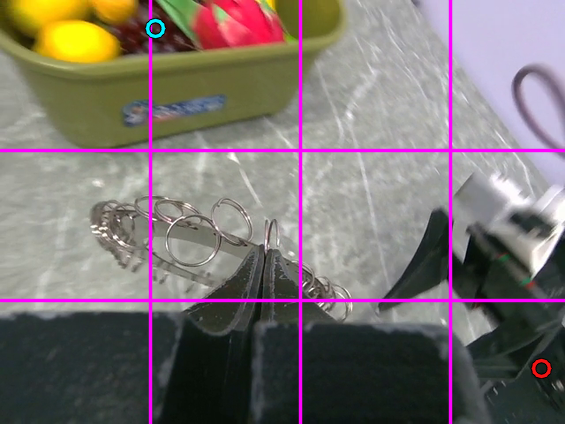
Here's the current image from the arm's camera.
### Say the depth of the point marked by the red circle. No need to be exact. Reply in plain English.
The point marked by the red circle appears at a camera distance of 0.50 metres.

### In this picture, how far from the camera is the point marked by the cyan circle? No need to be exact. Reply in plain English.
As far as I can tell, the point marked by the cyan circle is 0.44 metres from the camera.

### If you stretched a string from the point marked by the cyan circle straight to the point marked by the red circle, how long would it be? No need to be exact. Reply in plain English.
Going straight from the point marked by the cyan circle to the point marked by the red circle covers 0.72 metres.

